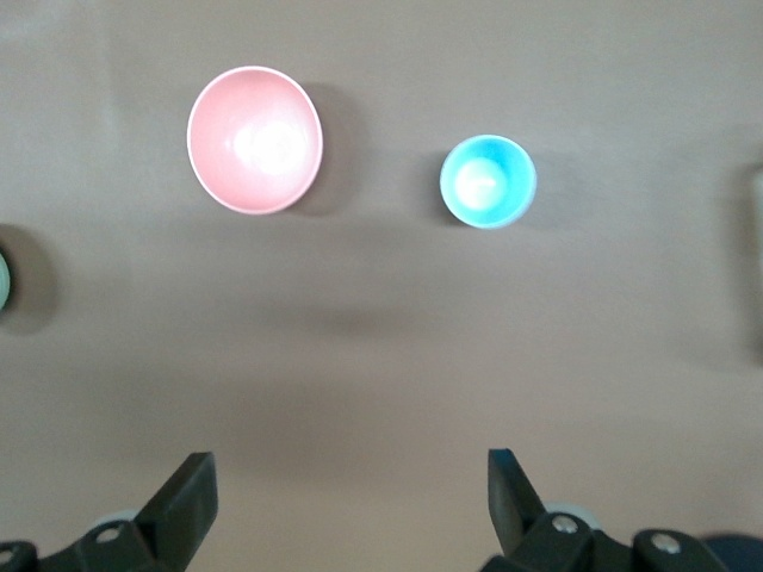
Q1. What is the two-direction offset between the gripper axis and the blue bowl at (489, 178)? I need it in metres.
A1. Move 0.119 metres right and 0.134 metres up.

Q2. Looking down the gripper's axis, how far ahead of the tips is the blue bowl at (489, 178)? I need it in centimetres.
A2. Roughly 31.5 centimetres ahead of the tips.

